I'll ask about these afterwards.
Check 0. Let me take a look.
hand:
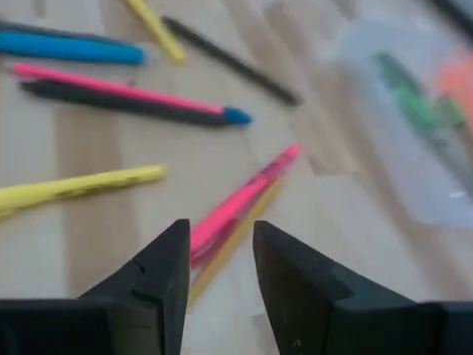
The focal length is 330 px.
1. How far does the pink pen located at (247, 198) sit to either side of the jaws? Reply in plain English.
Maybe 0.025 m to the right.
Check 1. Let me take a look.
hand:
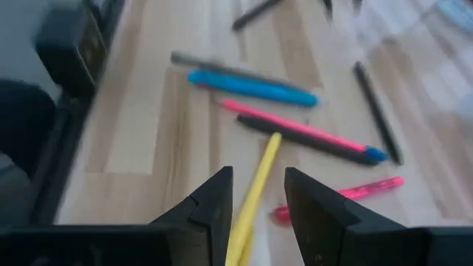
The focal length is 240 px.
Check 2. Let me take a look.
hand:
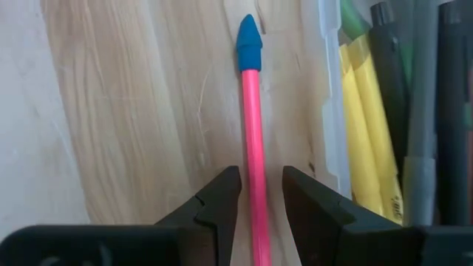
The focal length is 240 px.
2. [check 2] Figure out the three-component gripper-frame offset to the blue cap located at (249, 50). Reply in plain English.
Roughly 0.006 m to the left, 0.054 m up and 0.004 m back.
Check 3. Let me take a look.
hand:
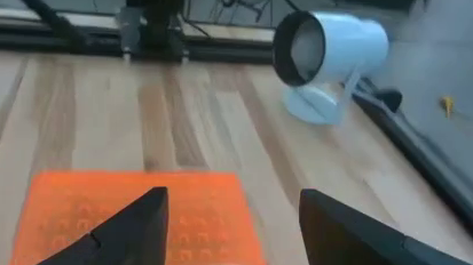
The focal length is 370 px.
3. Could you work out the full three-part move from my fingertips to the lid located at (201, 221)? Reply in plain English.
0.009 m to the left, 0.132 m down and 0.193 m forward, relative to the hand.
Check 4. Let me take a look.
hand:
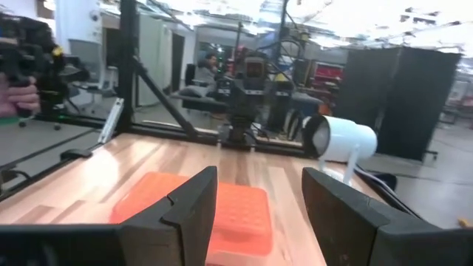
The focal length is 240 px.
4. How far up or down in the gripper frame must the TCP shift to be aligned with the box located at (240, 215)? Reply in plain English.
Just 0.156 m down.
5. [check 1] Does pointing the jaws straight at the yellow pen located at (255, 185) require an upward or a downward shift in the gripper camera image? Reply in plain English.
Shift down, then it points at the yellow pen located at (255, 185).
